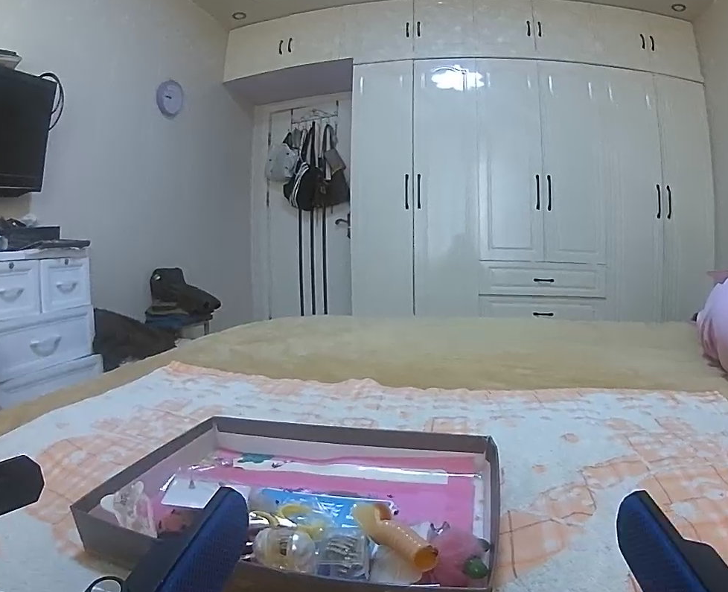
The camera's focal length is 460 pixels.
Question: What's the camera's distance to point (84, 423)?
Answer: 53.9 cm, roughly.

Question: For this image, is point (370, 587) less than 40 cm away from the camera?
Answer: Yes.

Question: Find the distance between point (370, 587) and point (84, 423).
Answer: Just about 52.4 cm.

